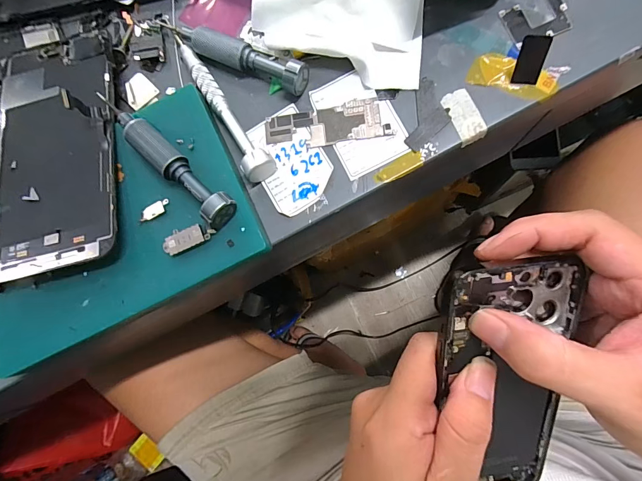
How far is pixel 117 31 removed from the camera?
0.770 feet

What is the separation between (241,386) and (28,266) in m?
0.29

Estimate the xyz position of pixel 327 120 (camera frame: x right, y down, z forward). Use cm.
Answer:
(0.3, -7.0, 21.0)

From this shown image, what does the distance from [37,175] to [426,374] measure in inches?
9.46

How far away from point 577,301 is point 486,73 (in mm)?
133

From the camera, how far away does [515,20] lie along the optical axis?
203 millimetres

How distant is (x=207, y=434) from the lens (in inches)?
15.34

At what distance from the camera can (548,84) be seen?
0.641 ft

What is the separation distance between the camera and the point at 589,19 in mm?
198

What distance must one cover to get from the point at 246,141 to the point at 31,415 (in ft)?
2.82

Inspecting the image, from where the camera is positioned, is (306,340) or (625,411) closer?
(625,411)

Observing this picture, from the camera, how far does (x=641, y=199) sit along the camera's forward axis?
38.9 centimetres

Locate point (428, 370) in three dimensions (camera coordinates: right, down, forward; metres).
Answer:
(0.055, 0.067, 0.184)

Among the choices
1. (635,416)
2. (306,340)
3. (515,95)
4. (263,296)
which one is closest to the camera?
(635,416)

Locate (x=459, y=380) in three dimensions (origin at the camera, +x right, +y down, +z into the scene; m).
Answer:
(0.071, 0.071, 0.184)

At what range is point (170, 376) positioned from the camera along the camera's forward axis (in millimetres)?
407

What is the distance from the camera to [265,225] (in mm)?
207

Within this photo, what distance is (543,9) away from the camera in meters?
0.20

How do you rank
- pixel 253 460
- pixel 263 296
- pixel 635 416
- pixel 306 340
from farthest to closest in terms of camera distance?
pixel 306 340 → pixel 263 296 → pixel 253 460 → pixel 635 416

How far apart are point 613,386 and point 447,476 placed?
0.08 metres

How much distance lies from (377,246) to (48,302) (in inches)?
30.60

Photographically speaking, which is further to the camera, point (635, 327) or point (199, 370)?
point (199, 370)

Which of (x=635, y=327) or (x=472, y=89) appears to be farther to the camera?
(x=472, y=89)
